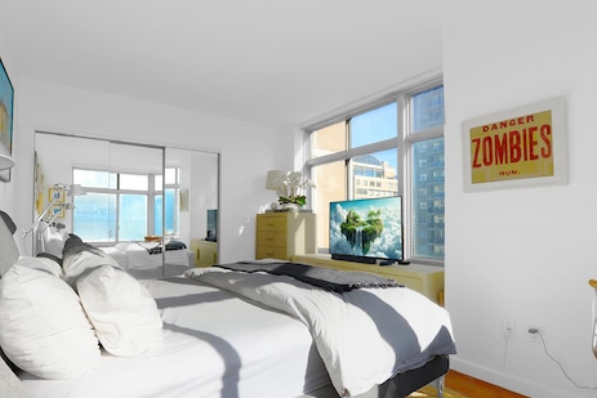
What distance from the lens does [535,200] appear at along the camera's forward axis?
237 cm

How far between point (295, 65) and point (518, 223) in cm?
241

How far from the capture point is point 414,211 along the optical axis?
158 inches

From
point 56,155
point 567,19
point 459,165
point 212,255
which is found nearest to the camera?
point 567,19

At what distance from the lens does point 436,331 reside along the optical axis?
6.81ft

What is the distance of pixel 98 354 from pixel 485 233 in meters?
2.47

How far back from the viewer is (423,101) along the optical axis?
13.1 feet

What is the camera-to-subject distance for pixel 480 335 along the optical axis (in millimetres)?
2631

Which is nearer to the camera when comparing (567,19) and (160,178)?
(567,19)

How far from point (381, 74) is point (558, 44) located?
1737 mm

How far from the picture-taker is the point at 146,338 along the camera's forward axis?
1289mm

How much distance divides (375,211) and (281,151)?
2.44m

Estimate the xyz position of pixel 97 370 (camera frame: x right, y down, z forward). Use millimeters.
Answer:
(-635, 543, 1168)

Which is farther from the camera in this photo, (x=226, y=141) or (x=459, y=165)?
(x=226, y=141)

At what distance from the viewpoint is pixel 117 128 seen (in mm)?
4456

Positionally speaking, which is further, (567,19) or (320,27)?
(320,27)

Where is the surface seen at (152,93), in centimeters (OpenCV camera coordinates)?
(-167, -121, 439)

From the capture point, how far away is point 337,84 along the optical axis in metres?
4.13

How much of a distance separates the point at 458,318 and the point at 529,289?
1.94 ft

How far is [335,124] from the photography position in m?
5.25

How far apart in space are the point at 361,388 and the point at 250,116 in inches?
168

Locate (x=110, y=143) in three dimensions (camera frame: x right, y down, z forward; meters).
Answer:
(-2.22, -0.65, 4.49)

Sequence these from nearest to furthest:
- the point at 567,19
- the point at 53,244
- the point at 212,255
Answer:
the point at 567,19, the point at 53,244, the point at 212,255
